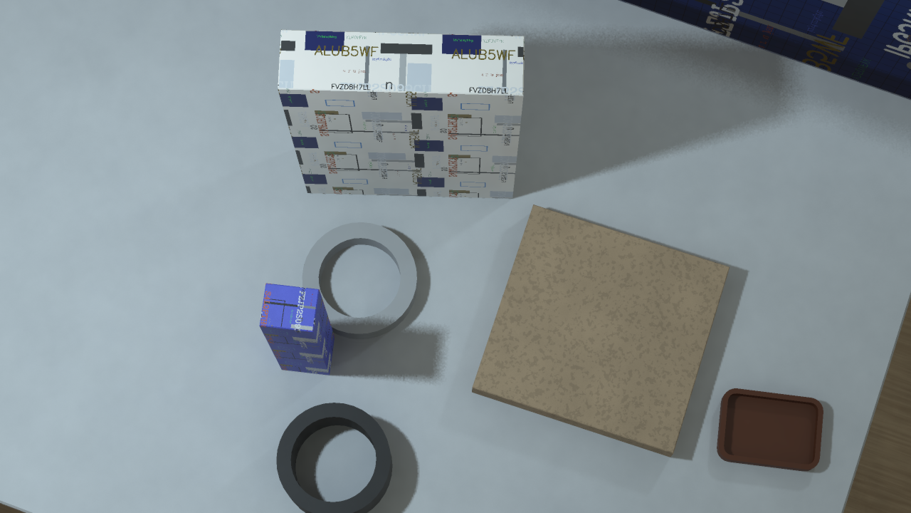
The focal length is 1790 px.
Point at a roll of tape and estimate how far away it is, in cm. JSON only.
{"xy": [381, 242], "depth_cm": 166.8}
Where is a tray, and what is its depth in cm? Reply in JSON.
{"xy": [770, 429], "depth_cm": 164.5}
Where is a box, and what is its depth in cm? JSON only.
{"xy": [601, 330], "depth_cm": 164.5}
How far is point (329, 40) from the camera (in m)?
1.431
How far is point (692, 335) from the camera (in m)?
1.644
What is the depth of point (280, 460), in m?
1.593
